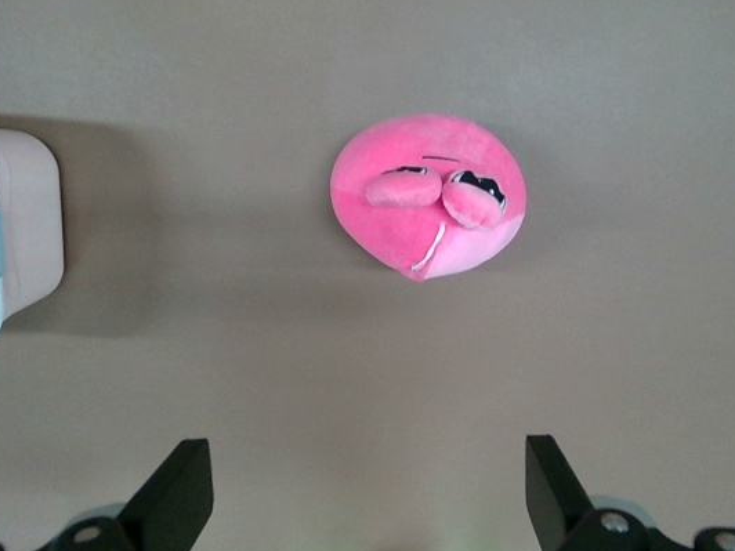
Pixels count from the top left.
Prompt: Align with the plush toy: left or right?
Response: Right.

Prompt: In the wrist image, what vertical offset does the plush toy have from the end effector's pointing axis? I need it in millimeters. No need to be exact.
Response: 79 millimetres up.

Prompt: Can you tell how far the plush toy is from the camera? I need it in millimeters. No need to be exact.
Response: About 420 millimetres.

